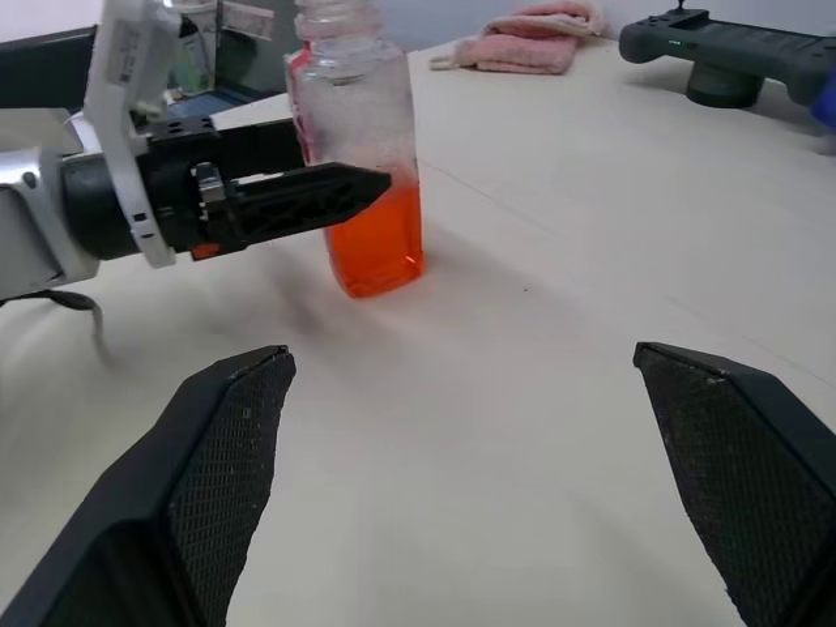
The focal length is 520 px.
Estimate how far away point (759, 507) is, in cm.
6.7
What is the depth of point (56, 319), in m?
0.307
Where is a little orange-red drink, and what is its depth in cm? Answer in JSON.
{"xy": [378, 241], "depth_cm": 29.0}
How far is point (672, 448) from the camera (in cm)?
8.9
